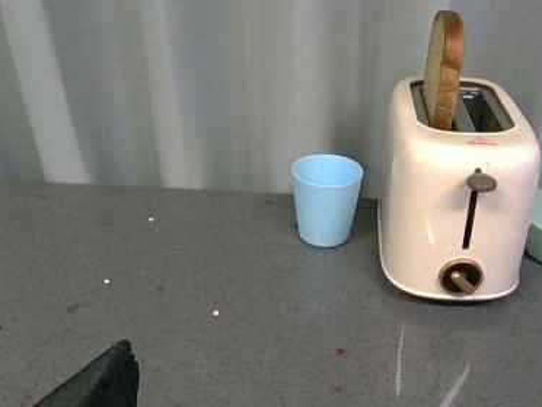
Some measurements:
How far away does the point at 44,172 sit from the point where this was shot? No need to be exact.

79cm

Camera-to-point at 255,38 range? No need to be exact.

68cm

The point at 181,92 or the point at 431,304, farther from camera?

the point at 181,92

How far away does the point at 284,291 sit from the point where this was shot? No need to be exact.

58cm

